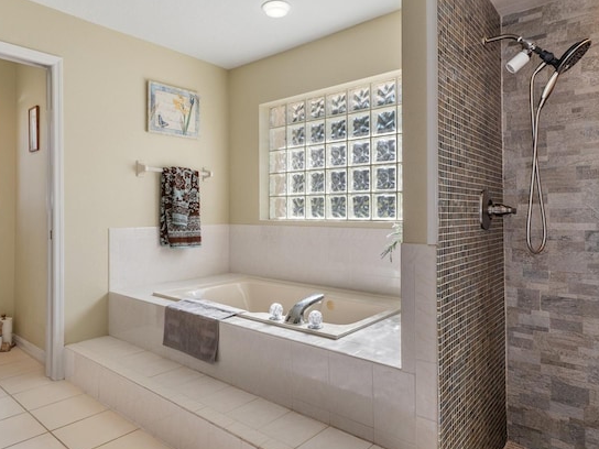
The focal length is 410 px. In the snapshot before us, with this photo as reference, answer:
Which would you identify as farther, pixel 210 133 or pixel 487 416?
pixel 210 133

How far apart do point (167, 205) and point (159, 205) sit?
10cm

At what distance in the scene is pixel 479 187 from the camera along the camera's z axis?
1873 mm

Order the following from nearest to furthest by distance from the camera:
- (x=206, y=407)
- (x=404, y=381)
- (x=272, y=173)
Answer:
(x=404, y=381)
(x=206, y=407)
(x=272, y=173)

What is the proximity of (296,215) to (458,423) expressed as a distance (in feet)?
7.05

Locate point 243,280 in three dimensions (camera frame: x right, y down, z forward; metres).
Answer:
(-0.48, 0.47, 3.47)

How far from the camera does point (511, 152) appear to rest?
2.13 metres

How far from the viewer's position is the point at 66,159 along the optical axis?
273cm

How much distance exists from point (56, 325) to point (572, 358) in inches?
119

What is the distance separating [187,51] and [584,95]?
2.82 meters

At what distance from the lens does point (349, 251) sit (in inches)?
117

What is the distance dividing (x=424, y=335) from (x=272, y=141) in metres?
2.53

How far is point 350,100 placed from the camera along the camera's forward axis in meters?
3.09

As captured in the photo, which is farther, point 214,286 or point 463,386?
point 214,286

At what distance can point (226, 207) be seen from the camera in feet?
12.6

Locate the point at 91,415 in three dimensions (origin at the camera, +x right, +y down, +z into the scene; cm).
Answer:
(-116, 107, 224)

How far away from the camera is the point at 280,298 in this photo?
3.19 metres

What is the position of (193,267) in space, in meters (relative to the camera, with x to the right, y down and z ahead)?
(-0.93, 0.38, 3.53)

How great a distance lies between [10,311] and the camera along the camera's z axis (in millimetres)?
3459

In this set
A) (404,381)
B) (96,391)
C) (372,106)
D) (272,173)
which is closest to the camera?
(404,381)

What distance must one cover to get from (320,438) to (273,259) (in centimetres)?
195

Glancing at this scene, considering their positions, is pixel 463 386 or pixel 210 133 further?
pixel 210 133

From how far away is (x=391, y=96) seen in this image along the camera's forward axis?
9.43ft
